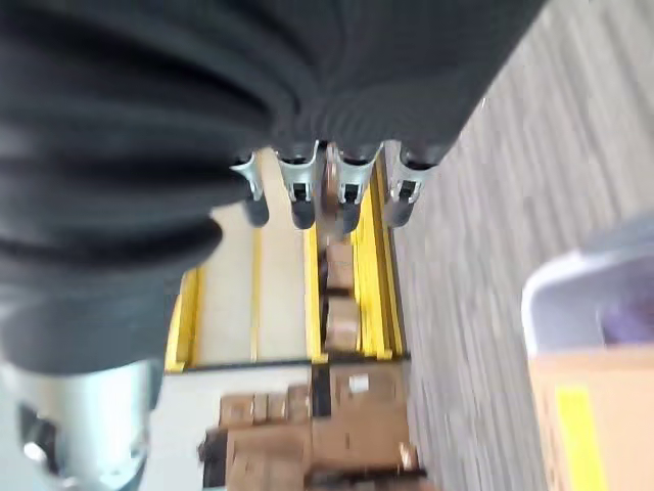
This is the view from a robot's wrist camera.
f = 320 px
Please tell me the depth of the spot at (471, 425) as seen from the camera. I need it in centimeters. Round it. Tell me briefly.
Looking through the camera, the spot at (471, 425) is about 129cm away.

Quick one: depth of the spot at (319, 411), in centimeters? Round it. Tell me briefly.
The spot at (319, 411) has a depth from the camera of 173cm.

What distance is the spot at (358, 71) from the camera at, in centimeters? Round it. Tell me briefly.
The spot at (358, 71) appears at a camera distance of 7cm.

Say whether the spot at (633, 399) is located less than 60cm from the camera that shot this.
yes

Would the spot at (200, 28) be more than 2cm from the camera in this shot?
yes

